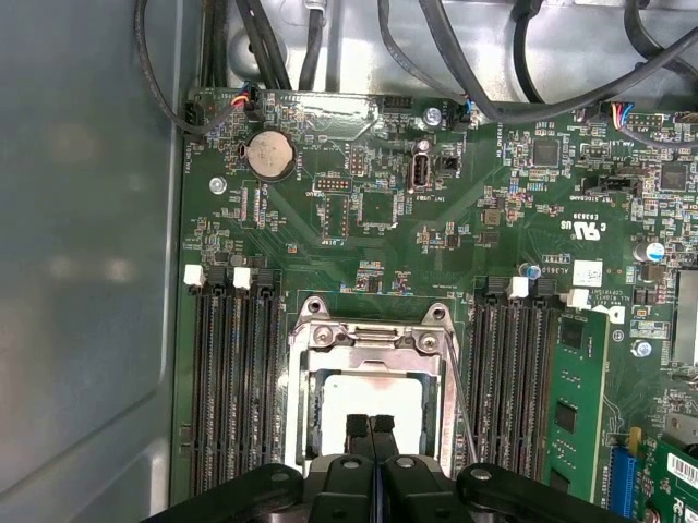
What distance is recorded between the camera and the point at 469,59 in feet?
0.671

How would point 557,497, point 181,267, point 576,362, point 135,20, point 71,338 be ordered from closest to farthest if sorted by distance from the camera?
point 557,497 < point 71,338 < point 135,20 < point 576,362 < point 181,267

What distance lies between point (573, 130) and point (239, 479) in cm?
19.2

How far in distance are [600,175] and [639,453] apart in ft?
0.399

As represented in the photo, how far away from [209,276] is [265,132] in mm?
66

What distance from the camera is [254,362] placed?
0.195 m

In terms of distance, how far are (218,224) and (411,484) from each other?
0.138 meters

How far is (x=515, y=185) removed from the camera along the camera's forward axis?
0.193 metres

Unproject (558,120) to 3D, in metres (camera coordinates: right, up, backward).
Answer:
(0.095, 0.066, -0.193)

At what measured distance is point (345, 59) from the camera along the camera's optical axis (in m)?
0.207

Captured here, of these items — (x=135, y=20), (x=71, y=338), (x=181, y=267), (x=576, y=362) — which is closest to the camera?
(x=71, y=338)

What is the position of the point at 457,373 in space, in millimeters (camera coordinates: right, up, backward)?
(49, -48, -192)

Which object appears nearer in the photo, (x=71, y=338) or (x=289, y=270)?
(x=71, y=338)

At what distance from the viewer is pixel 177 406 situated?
0.197 metres

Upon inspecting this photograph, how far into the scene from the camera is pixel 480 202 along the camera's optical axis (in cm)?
19.4

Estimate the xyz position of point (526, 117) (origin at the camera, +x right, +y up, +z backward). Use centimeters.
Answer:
(7.6, 6.3, -18.2)

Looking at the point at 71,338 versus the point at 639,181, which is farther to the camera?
the point at 639,181

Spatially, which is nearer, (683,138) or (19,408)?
(19,408)

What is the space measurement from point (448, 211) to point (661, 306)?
0.347ft

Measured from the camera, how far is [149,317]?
17.7 cm

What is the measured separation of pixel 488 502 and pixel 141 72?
0.177m

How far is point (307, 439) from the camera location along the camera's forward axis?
7.61 inches

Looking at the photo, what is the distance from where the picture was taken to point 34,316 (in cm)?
11.1
